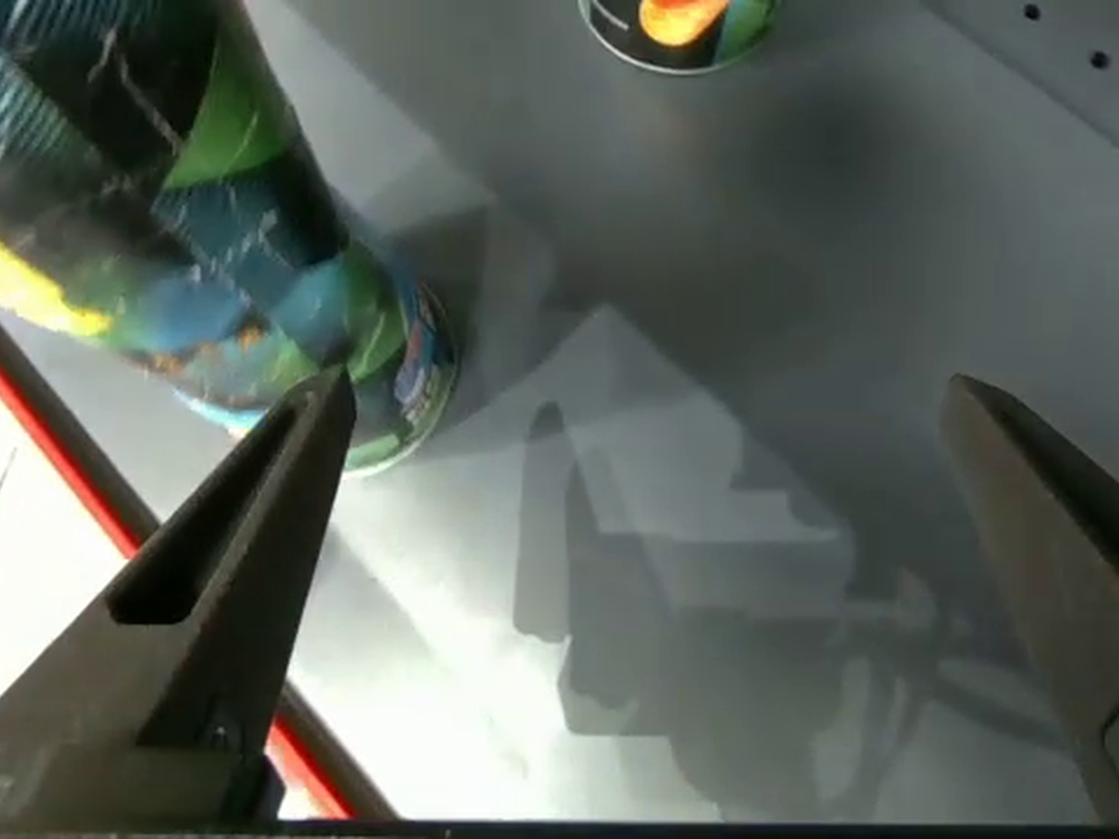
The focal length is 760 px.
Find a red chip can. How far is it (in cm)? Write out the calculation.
Location: (672, 38)
Edges: (600, 37), (761, 37)
Size in pixels = 761 - 600 = 161 px
Real size ≈ 5.6 cm
Distance from the camera = focal length * real size / size in pixels = 760 * 5.6 / 161 = 26.4 cm
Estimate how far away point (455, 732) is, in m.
0.211
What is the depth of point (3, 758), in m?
0.061
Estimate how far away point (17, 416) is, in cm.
23.9
